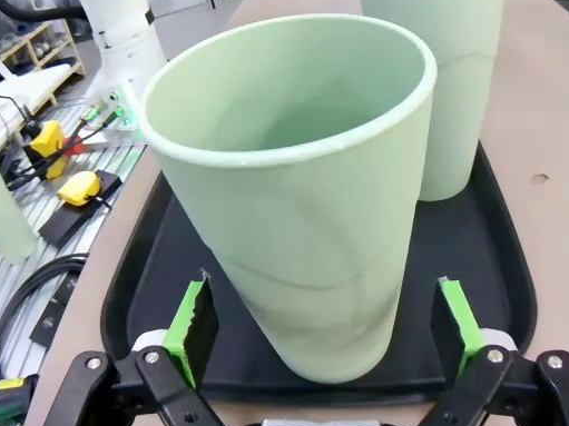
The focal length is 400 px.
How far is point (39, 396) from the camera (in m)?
0.19
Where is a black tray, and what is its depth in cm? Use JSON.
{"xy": [467, 234], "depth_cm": 25.5}
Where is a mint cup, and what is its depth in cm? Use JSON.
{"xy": [286, 125], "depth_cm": 17.1}
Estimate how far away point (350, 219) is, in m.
0.10
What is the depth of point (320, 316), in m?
0.13
